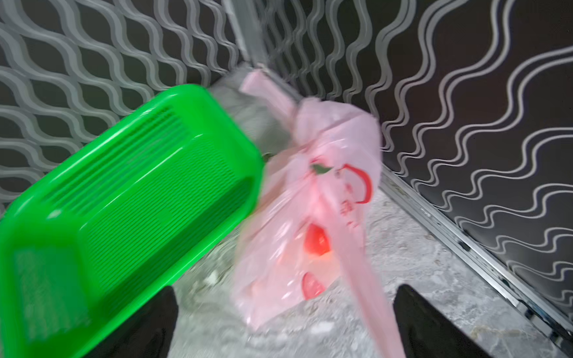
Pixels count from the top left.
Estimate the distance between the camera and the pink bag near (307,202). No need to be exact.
I'd estimate 22 centimetres.
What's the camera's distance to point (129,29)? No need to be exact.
Somewhere near 38 centimetres.
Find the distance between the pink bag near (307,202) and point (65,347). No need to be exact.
Around 36 centimetres, point to point.
